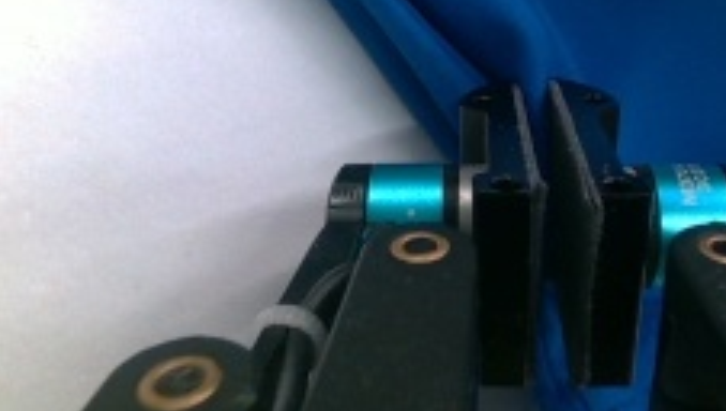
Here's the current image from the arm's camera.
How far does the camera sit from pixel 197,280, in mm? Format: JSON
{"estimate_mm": 99}
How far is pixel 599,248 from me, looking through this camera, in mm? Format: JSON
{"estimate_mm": 81}
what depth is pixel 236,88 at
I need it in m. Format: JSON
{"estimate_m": 0.112}
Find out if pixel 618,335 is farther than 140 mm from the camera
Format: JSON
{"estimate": false}
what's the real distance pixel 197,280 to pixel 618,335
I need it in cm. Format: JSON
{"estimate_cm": 5.6}
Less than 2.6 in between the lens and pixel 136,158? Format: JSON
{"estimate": false}
